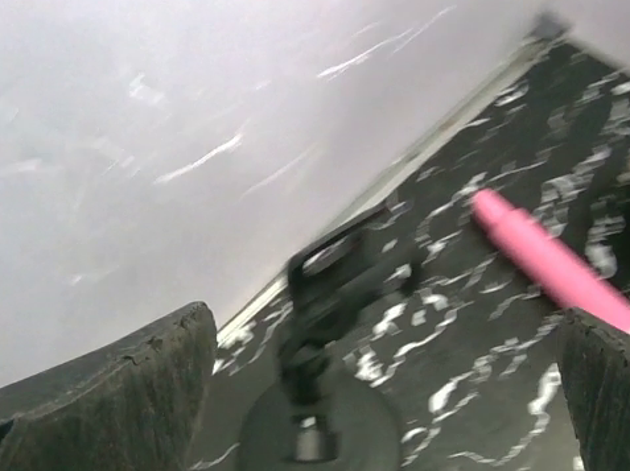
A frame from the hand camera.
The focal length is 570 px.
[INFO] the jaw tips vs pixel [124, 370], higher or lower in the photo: higher
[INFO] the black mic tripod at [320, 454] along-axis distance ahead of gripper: 14 millimetres
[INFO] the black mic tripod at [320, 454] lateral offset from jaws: left: 32 millimetres
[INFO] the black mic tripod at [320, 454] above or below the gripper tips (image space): below
